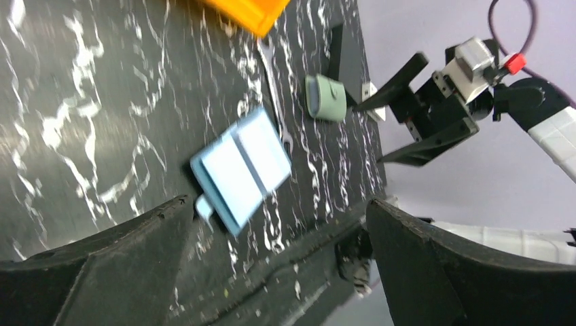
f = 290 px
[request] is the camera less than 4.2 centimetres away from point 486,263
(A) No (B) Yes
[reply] A
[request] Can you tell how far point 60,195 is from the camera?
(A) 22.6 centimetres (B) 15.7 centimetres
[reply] A
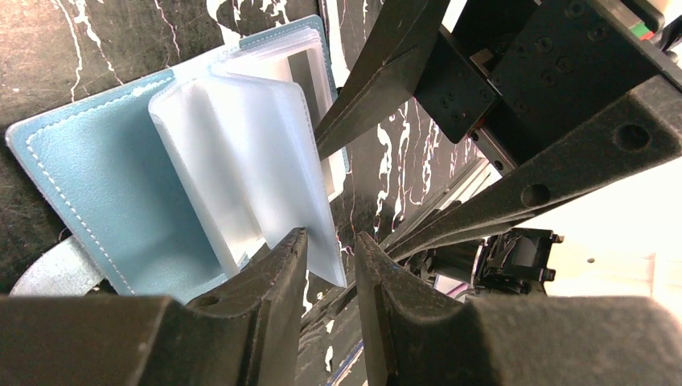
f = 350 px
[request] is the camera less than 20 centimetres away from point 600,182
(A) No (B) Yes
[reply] B
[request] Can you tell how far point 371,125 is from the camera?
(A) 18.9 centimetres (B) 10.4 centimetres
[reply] A
